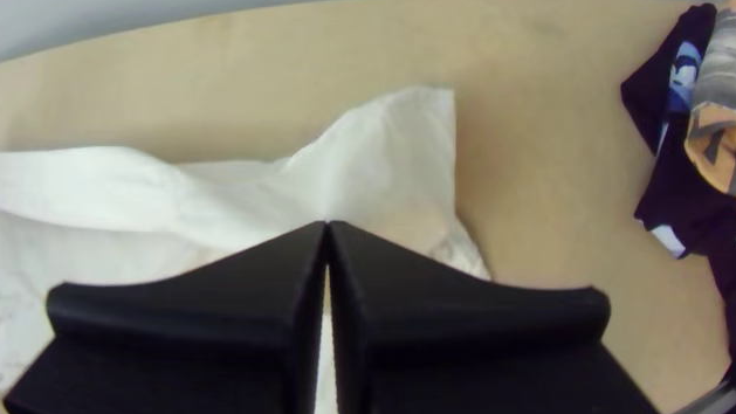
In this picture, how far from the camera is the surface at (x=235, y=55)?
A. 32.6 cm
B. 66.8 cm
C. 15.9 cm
A. 32.6 cm
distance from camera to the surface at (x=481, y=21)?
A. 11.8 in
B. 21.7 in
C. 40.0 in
A. 11.8 in
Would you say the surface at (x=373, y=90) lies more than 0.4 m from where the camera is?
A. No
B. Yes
A. No
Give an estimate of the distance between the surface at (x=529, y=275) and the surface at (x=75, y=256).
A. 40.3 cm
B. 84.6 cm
A. 40.3 cm
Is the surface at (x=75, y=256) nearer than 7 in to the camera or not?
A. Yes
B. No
B. No
